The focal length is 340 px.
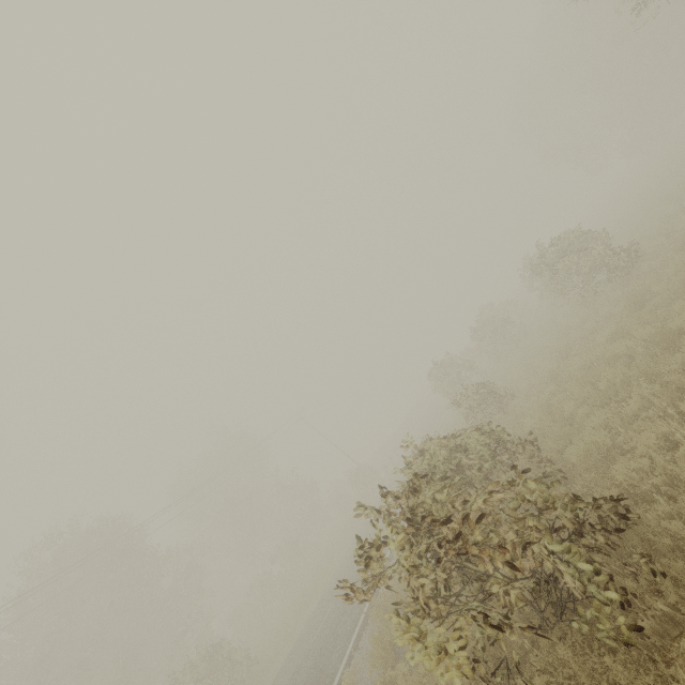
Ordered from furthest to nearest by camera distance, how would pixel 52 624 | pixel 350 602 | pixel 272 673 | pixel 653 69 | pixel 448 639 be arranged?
pixel 653 69, pixel 52 624, pixel 272 673, pixel 350 602, pixel 448 639

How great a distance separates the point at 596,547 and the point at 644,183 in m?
34.4

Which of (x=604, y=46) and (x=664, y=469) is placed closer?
(x=664, y=469)

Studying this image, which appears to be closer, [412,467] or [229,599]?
[412,467]

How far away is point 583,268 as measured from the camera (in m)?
13.6

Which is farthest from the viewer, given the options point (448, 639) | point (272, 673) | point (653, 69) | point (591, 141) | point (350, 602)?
point (591, 141)

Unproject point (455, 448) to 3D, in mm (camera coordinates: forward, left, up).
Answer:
(7613, -2510, -2367)

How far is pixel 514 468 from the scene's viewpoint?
4.77 metres

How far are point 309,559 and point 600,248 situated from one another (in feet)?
98.6

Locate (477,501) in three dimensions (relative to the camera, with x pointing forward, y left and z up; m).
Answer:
(4.27, -1.69, -1.98)

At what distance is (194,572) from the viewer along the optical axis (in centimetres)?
2620

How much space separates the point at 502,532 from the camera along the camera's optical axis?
14.4 feet

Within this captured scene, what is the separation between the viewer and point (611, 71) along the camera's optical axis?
28.8 meters

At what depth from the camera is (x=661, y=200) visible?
55.7 feet

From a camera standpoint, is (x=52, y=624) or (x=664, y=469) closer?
(x=664, y=469)

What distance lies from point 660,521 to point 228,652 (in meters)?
21.7

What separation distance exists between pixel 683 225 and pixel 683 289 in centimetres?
453

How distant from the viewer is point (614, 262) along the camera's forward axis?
1316 cm

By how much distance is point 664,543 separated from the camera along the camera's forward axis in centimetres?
431

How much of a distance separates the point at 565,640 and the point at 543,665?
0.41 metres

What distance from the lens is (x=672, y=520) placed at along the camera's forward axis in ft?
14.3

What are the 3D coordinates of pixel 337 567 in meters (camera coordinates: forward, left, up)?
(19.73, 0.28, -12.98)
